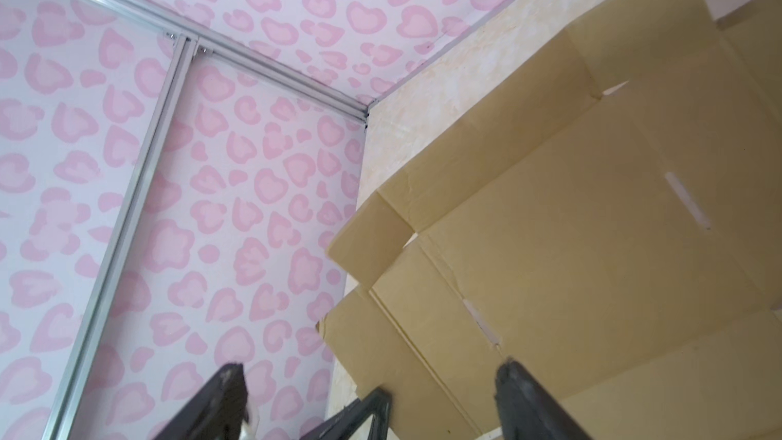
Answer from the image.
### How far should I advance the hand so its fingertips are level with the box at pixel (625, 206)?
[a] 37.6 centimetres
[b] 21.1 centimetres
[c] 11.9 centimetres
c

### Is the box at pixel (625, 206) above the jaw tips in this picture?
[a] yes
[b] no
a

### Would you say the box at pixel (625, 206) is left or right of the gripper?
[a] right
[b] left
a

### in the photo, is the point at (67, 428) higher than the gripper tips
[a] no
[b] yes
a

